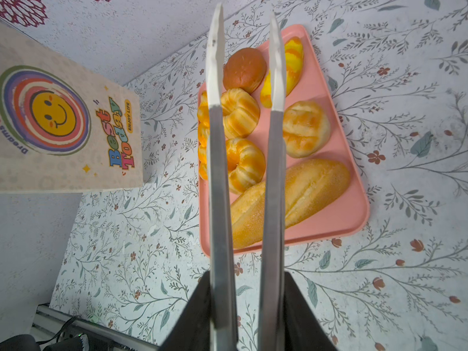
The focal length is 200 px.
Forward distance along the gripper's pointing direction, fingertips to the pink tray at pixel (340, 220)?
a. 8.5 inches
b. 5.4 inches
b.
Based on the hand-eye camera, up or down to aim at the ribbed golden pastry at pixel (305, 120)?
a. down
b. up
b.
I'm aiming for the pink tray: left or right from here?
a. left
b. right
b.
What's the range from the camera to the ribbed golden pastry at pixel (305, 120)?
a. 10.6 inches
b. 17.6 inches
a.
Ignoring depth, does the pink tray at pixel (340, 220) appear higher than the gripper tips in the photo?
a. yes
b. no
a.
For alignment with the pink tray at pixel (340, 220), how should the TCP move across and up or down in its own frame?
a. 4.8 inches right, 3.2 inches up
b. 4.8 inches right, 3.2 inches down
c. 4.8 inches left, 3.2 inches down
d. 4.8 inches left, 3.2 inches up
b.
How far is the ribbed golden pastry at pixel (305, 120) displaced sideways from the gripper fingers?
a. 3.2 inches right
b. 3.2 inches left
a.
